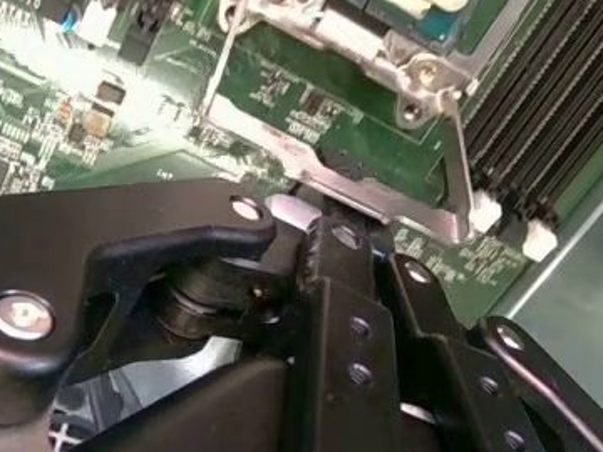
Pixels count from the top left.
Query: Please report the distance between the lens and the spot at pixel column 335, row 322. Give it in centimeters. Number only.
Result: 9.1
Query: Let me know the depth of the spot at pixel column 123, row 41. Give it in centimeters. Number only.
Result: 15.8
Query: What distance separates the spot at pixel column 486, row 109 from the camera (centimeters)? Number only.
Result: 18.7
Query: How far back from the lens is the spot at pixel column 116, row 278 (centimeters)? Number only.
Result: 9.1
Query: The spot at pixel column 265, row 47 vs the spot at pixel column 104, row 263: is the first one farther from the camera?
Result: Yes
